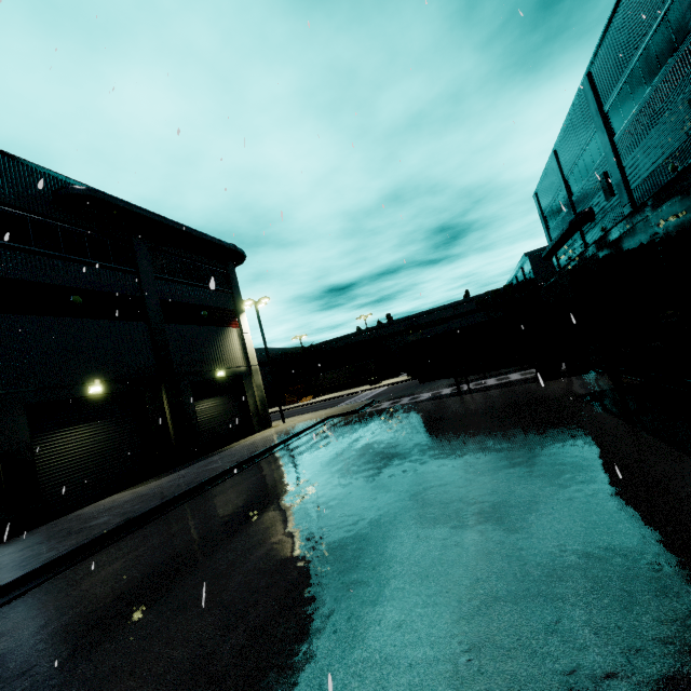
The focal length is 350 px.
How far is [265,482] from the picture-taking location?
1127 centimetres

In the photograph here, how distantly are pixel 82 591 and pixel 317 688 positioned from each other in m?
6.04

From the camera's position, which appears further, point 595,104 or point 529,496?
point 595,104

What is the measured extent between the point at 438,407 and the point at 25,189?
68.8 ft

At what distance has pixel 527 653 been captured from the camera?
2.98m

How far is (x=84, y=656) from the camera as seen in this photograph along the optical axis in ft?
14.9

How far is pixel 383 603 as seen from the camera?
4.08m

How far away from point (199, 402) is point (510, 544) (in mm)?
19964

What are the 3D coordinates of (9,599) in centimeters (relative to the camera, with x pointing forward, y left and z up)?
(693, 675, -510)

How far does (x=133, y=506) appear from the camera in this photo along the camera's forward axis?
11.4m

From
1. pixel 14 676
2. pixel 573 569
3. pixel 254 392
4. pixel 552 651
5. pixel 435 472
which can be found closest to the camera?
pixel 552 651

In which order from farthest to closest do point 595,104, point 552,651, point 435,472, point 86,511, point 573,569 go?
point 595,104
point 86,511
point 435,472
point 573,569
point 552,651

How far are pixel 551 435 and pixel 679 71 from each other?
1508 cm

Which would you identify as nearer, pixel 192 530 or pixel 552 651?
pixel 552 651

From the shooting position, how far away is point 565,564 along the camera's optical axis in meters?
3.94

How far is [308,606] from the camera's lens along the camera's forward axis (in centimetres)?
438

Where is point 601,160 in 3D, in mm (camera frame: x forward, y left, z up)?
(20078, -14902, 10761)

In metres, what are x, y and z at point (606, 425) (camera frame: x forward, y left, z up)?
(8.16, -6.16, -1.90)

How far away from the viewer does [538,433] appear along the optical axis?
351 inches

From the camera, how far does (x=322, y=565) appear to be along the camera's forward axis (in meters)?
5.27

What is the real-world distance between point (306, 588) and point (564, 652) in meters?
3.12

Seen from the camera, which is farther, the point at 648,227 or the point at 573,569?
the point at 648,227

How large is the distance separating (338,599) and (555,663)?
2.44 metres
